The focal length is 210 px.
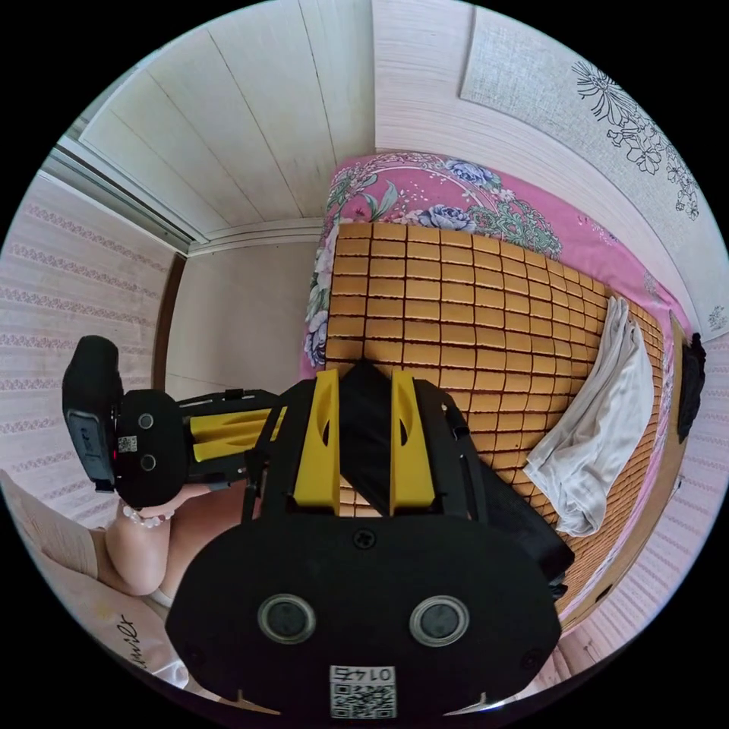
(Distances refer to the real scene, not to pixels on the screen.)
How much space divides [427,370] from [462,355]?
4.7 cm

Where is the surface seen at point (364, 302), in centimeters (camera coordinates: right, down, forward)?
(0.1, -8.3, 24.4)

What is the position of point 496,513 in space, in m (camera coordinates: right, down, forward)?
(0.187, 0.198, 0.224)

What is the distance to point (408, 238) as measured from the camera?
239 mm

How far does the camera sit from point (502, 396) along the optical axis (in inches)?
9.35

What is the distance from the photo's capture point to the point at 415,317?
24.2 cm

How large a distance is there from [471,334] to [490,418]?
109mm

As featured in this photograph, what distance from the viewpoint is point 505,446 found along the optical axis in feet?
0.778

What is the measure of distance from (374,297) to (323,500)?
228mm

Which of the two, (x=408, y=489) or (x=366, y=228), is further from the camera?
(x=366, y=228)

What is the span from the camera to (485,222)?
0.788 ft

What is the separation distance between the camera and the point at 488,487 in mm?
227

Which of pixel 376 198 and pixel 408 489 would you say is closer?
pixel 408 489

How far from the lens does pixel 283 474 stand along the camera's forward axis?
0.208 ft

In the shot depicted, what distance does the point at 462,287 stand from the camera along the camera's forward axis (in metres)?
0.237

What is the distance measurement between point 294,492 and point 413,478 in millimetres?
39

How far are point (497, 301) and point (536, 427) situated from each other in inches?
7.21

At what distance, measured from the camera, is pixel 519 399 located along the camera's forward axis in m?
0.236

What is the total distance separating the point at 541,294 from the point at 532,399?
0.499 ft

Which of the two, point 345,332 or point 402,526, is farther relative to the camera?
point 345,332

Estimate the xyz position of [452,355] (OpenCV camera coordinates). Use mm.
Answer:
(105, -20, 238)
